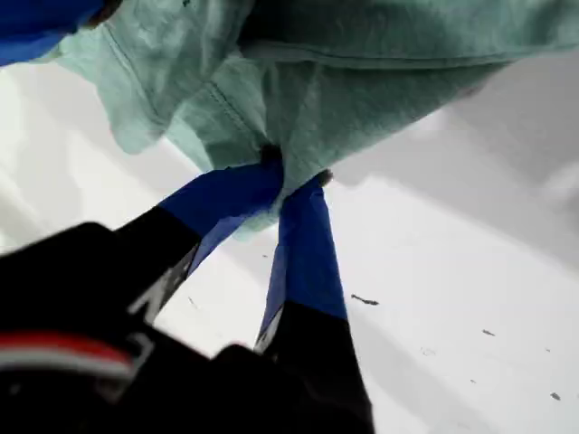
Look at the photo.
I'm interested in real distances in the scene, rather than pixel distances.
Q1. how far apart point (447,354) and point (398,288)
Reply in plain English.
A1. Around 4.2 cm.

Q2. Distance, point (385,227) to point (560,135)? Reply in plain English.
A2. It comes to 7.1 cm.

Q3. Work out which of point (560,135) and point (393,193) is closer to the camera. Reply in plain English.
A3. Looks like point (560,135).

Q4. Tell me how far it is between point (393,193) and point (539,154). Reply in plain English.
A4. Roughly 5.0 cm in a straight line.

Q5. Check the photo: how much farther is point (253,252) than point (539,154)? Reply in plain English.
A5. 9.9 cm.

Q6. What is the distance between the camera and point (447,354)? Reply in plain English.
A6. I'd say 21.0 cm.

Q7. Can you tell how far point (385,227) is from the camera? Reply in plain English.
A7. That's 18.3 cm.

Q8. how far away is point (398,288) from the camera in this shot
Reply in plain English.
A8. It's about 20.1 cm away.

